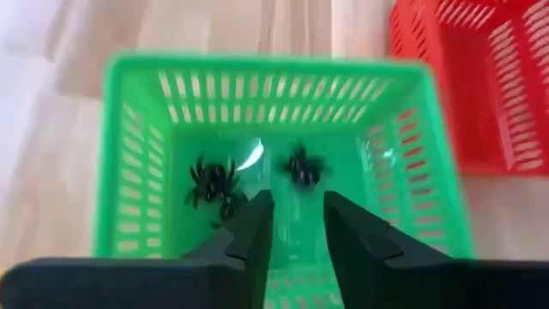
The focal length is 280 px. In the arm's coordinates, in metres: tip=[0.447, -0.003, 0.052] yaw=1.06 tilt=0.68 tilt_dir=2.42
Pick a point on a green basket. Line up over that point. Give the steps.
Green basket: at (257, 67)
Where the gripper would land: (278, 219)
Gap right in the picture ≈ -0.019 m
Gap up in the picture ≈ 0.062 m
Picture right, in the arm's axes = (cos(yaw), sin(yaw)) = (cos(1.06), sin(1.06)) = (0.489, 0.872)
Picture up, in the arm's axes = (-sin(yaw), cos(yaw)) = (-0.872, 0.489)
Move = gap right · picture right + gap up · picture up = -0.019 · (0.489, 0.872) + 0.062 · (-0.872, 0.489) = (-0.063, 0.014) m
New position = tip + move = (0.447, -0.003) + (-0.063, 0.014) = (0.384, 0.011) m
Length of the move = √((-0.063)² + 0.014²) = 0.065 m
Lined up before moving (within 0.02 m)? 0.065 ≥ 0.02, so no
